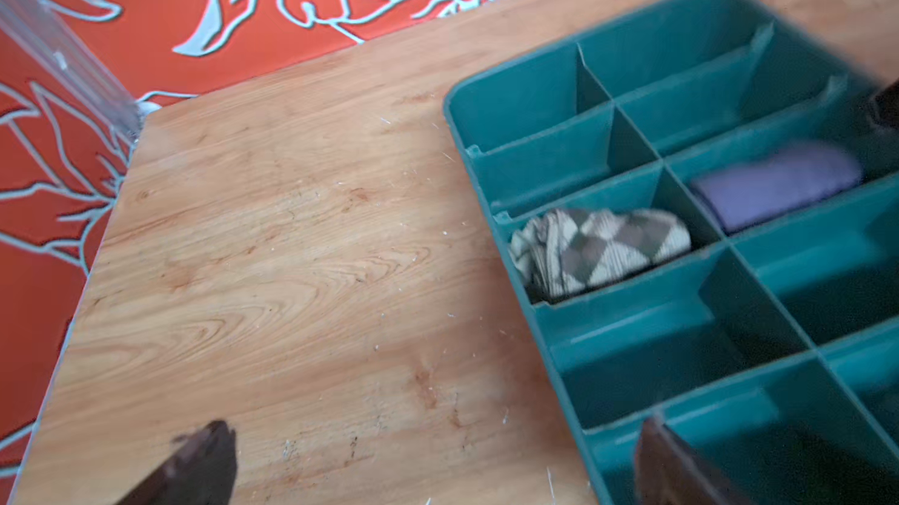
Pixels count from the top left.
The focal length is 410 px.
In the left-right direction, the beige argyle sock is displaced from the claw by 103 millimetres right.
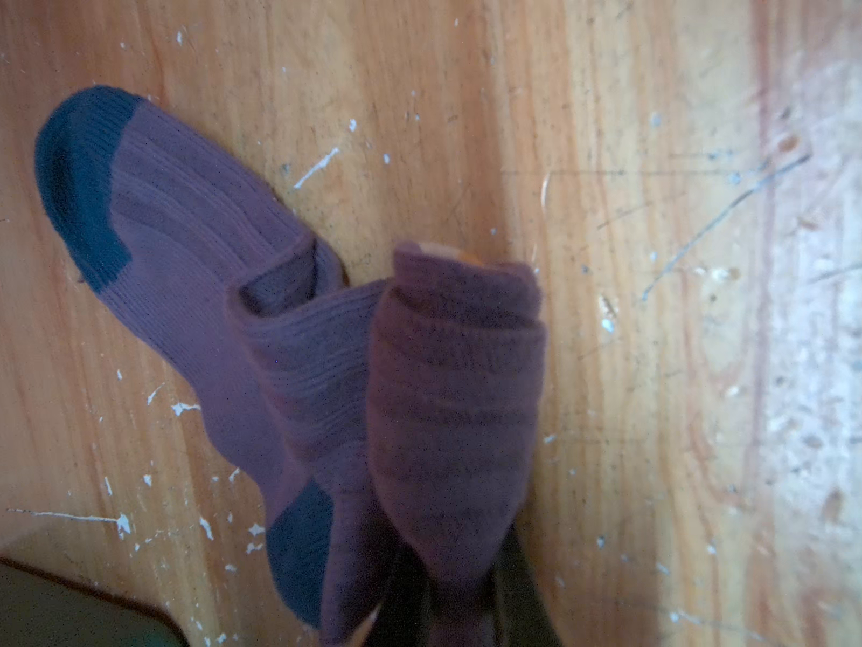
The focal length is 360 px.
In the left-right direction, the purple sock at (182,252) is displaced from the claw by 89 millimetres left.
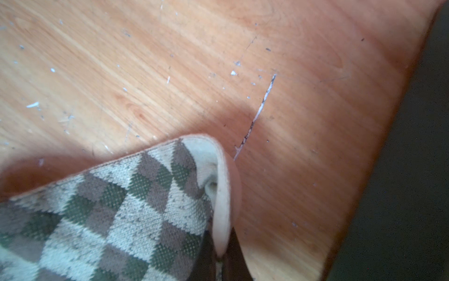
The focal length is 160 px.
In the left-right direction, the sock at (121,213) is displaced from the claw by 54 millimetres left.
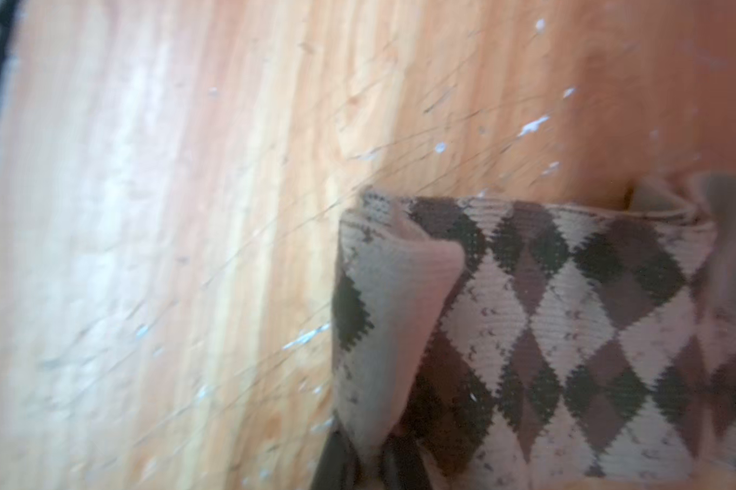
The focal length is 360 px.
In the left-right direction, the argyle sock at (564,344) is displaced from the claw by 62 millimetres right.
